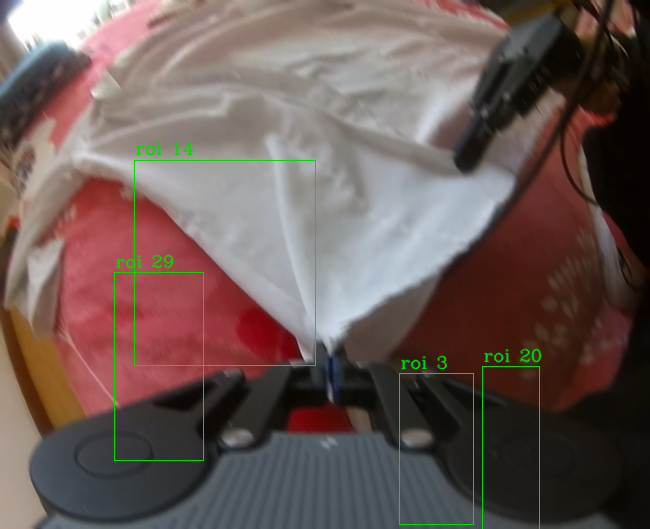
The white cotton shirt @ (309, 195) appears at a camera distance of 20.4 cm.
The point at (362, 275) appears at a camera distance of 17.1 cm.
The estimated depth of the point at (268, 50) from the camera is 29.9 cm.
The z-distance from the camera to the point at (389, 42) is 30.1 cm.
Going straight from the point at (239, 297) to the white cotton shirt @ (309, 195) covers 9.0 cm.
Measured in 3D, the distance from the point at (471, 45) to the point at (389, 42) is 13.1 cm.
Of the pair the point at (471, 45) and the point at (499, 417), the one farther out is the point at (471, 45).
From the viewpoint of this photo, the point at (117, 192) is 24.7 cm away.
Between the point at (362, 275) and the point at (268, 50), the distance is 33.0 cm.
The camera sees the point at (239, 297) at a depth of 21.8 cm.
